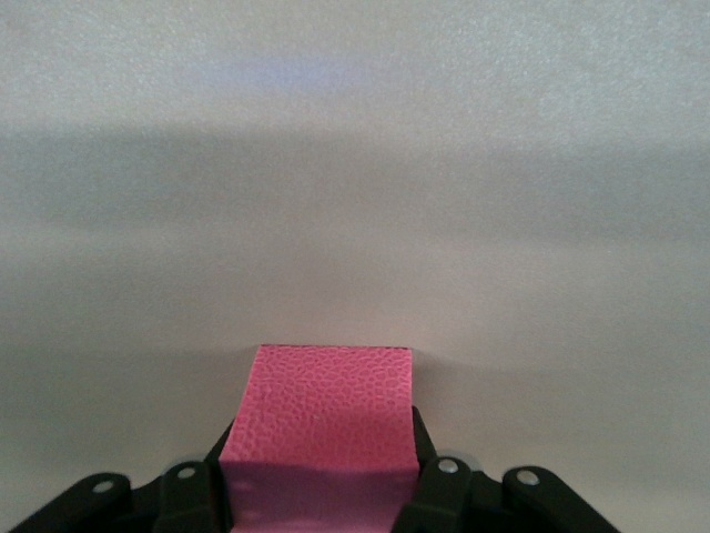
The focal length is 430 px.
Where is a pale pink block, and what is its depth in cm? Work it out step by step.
Pixel: (318, 455)
Edge pixels: (227, 439), (413, 439)
Apparent size = 413 - 227 = 186 px
Physical size ≈ 5.2 cm
Depth = focal length × physical size / apparent size = 430 × 5.2 / 186 = 12.0 cm
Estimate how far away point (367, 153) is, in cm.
14.0
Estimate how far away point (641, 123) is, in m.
0.135
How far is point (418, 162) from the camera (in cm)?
14.1
